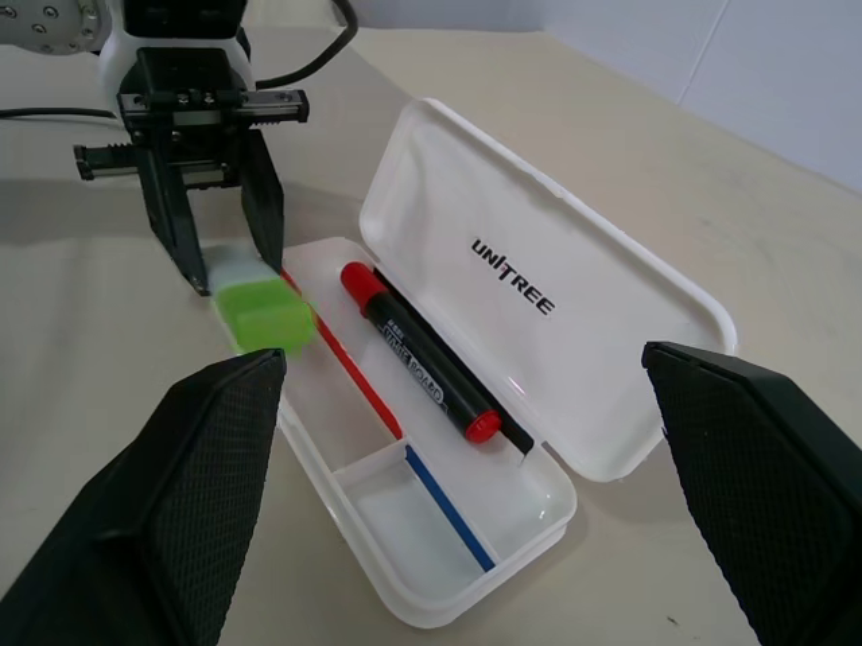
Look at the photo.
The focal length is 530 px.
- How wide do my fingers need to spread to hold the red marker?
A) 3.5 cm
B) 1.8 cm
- B
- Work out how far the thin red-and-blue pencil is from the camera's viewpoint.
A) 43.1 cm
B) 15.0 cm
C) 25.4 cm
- C
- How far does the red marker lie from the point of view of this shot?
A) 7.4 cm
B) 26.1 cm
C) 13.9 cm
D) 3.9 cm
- B
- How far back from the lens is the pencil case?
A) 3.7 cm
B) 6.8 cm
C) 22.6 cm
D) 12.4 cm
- C
